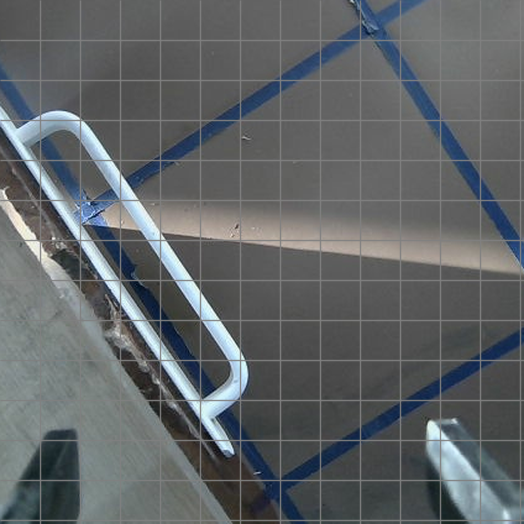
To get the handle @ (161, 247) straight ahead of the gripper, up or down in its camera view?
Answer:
Up.
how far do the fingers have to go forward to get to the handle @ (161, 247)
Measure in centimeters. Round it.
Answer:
~11 centimeters.
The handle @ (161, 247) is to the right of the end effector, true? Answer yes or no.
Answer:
No.
